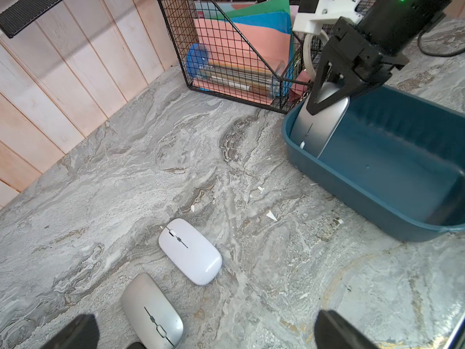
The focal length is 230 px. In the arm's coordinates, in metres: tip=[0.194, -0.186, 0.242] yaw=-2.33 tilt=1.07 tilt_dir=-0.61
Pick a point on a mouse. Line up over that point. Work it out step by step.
Mouse: at (185, 246)
Where the gripper would land: (258, 341)
Error right in the picture ~ -0.090 m
Error up in the picture ~ 0.113 m
Picture right, in the arm's axes = (cos(yaw), sin(yaw)) = (cos(-2.33), sin(-2.33)) = (-0.688, -0.725)
Picture up, in the arm's axes = (-sin(yaw), cos(yaw)) = (0.725, -0.688)
Move = error right * picture right + error up * picture up = -0.090 * (-0.688, -0.725) + 0.113 * (0.725, -0.688) = (0.144, -0.012) m
Goal = tip + move = (0.194, -0.186) + (0.144, -0.012) = (0.338, -0.198) m
Length of the move = sqrt(0.144**2 + (-0.012)**2) = 0.144 m
Already lined up (within 0.02 m)? 0.144 >= 0.02, so no
